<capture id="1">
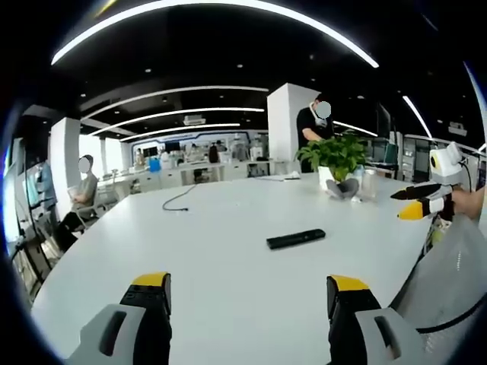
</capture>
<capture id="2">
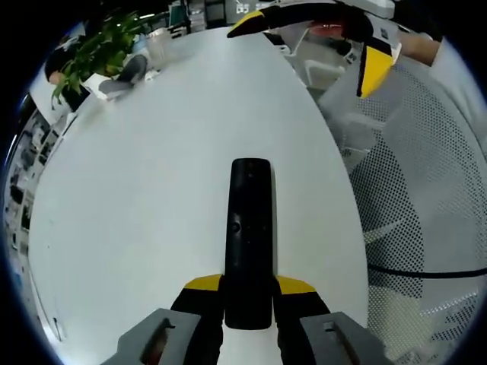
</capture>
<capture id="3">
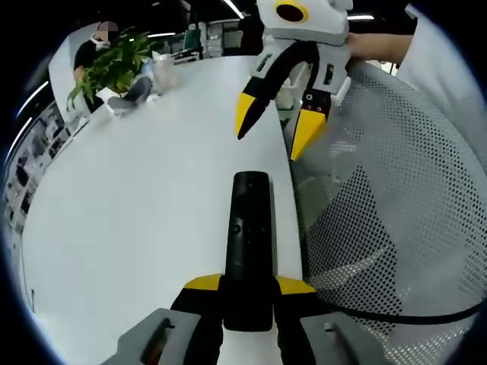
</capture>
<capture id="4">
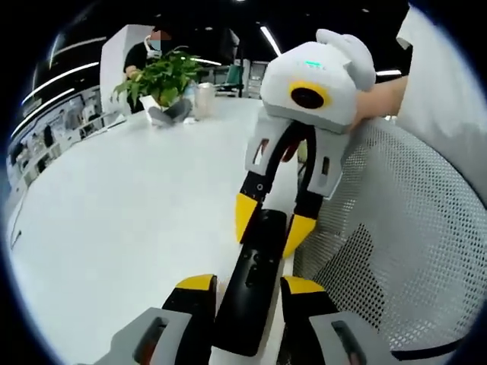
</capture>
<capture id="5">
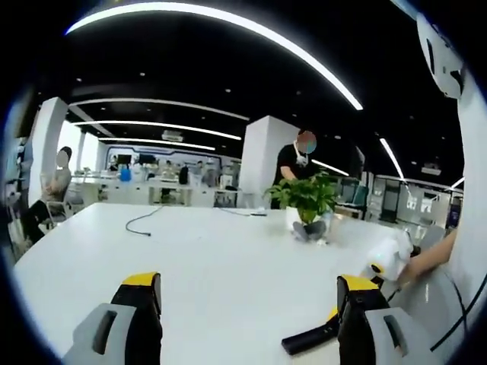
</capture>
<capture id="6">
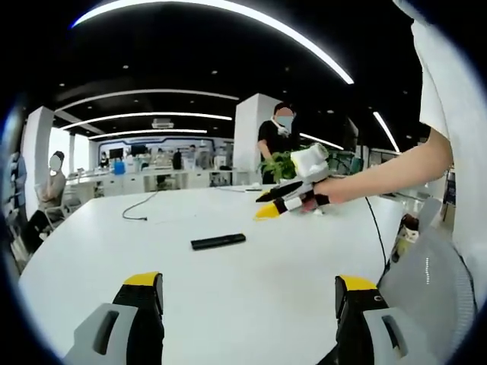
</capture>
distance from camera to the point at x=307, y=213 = 67.9 cm
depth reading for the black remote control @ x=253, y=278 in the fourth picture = 11.8 cm
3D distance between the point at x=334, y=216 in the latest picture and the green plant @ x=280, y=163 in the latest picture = 37.2 cm
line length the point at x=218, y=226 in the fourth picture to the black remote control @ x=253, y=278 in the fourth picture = 7.8 cm
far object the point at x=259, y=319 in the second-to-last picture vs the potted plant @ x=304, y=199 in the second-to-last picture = the potted plant @ x=304, y=199 in the second-to-last picture
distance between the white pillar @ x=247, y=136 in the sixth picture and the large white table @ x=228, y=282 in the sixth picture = 316.7 cm
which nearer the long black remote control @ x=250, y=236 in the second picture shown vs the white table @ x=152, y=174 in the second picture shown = the long black remote control
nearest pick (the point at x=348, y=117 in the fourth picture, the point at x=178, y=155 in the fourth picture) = the point at x=348, y=117 in the fourth picture
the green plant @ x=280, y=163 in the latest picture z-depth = 80.1 cm
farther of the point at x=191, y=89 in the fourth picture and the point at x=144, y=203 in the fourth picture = the point at x=191, y=89 in the fourth picture
